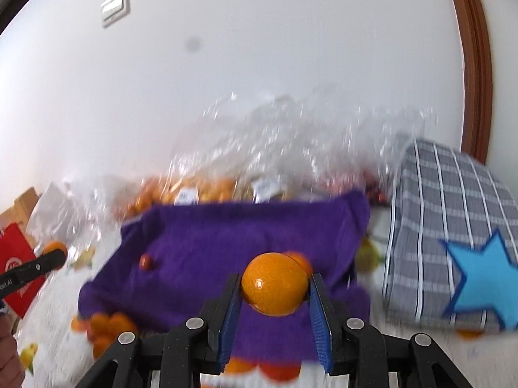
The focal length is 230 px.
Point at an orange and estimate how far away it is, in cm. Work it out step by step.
Pixel: (273, 281)
Endpoints: (245, 269), (303, 299)
Size in the image = √((303 - 245)² + (299 - 269)²) = 65 px
Real size ≈ 3.2 cm
Distance from the camera = focal length × real size / size in the image = 230 × 3.2 / 65 = 11.3 cm
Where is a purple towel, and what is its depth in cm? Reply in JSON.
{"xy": [196, 244], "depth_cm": 33.3}
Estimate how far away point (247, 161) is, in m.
0.421
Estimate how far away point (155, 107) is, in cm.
43.1
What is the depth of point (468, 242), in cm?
21.9
